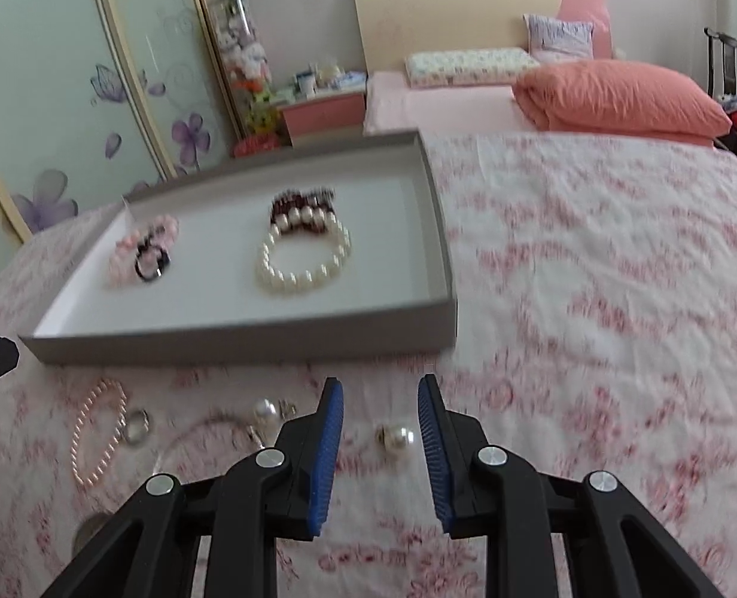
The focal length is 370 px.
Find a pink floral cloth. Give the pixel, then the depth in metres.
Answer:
(651,296), 0.168 metres

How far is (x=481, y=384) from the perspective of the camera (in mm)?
157

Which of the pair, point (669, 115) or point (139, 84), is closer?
point (669, 115)

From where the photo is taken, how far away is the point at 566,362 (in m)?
0.154

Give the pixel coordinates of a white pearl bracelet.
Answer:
(301,260)

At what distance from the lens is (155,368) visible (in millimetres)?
196

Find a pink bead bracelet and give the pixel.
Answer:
[122, 260]

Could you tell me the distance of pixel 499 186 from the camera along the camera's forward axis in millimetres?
269

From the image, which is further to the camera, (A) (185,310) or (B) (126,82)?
(B) (126,82)

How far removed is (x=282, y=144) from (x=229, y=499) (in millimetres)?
2139

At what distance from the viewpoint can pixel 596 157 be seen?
0.288 m

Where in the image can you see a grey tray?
(439, 242)

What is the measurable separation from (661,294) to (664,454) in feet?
0.332

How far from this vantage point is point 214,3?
4.735 feet

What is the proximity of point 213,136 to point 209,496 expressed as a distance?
2198 mm

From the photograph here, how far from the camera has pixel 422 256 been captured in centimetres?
22.2

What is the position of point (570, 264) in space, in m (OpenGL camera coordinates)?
(0.121, 0.021, -0.198)

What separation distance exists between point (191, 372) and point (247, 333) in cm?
5.9

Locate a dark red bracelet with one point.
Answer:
[304,203]

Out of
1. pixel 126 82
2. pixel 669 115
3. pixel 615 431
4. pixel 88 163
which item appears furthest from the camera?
pixel 126 82

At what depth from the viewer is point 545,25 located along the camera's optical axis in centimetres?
140.4

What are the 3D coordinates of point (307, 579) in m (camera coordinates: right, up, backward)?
(-0.024, -0.106, -0.109)

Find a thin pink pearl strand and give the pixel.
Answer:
(95, 433)
